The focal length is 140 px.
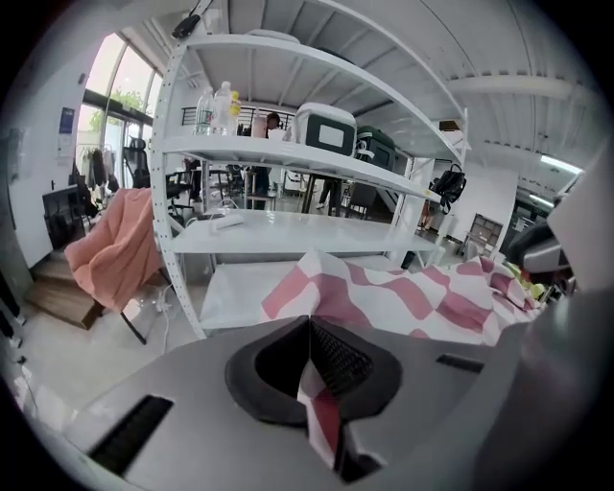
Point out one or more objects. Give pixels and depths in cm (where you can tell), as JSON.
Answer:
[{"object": "white shelving rack", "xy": [287, 153], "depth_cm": 44.4}, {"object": "chair", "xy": [116, 254]}]

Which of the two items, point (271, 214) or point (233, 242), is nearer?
point (233, 242)

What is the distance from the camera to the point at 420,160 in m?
1.229

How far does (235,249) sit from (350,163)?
1.870 feet

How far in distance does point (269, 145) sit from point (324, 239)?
471 mm

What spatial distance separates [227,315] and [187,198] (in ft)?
9.818

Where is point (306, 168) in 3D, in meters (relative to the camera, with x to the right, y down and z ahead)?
(-0.015, -0.563, 0.999)

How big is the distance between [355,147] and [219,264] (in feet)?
4.225

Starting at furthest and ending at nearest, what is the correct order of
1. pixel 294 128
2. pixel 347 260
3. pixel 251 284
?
1. pixel 347 260
2. pixel 251 284
3. pixel 294 128

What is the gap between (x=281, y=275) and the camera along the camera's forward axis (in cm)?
112.9

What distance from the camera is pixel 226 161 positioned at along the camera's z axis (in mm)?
819

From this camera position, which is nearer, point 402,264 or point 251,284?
point 251,284

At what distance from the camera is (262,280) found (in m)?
1.038

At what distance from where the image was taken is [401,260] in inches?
67.70

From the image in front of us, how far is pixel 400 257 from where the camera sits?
66.50 inches

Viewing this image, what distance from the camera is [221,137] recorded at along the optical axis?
13.88 inches

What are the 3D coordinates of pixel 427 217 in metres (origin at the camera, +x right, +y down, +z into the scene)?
(3.474, -0.788, 3.502)

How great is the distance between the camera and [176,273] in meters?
0.467
